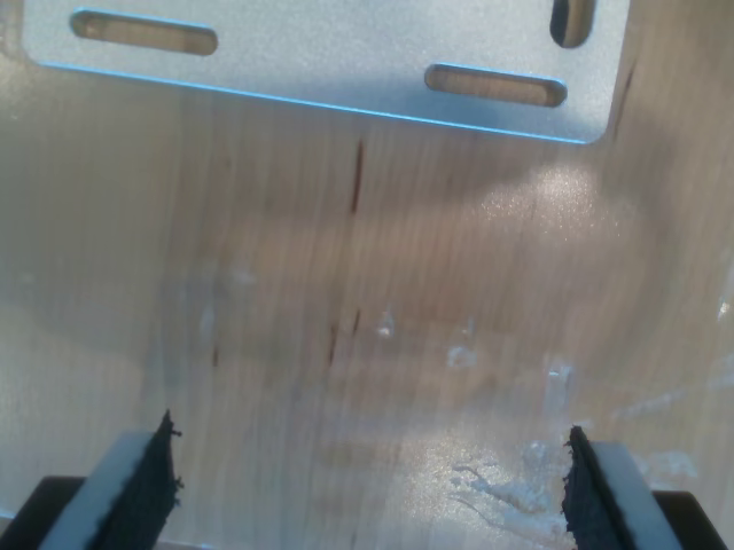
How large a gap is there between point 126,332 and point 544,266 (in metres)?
0.102

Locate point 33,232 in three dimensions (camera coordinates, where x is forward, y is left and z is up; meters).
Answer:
(0.165, 0.080, 0.010)

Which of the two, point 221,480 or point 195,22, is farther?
point 221,480

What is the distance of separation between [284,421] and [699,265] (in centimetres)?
10.9

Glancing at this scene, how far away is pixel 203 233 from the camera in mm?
166

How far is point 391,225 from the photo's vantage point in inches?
6.56

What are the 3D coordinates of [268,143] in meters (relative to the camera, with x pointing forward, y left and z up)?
(0.162, 0.025, 0.030)

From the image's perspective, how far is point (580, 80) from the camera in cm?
16.0

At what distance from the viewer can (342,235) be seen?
16.7cm

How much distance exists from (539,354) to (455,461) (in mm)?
35

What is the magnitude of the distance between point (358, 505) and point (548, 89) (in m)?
0.113

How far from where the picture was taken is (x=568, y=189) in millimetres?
166

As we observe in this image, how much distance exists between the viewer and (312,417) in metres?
0.175

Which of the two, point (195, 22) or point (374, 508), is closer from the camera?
point (195, 22)

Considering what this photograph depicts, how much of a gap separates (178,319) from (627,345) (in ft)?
0.363

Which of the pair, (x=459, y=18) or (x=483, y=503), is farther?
(x=483, y=503)

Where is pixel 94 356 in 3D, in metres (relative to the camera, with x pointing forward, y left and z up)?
(0.171, 0.068, -0.021)

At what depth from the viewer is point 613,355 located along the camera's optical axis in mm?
174

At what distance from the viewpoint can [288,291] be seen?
0.555 feet

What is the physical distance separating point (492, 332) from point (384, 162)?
49 mm

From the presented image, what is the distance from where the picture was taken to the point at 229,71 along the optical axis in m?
0.158
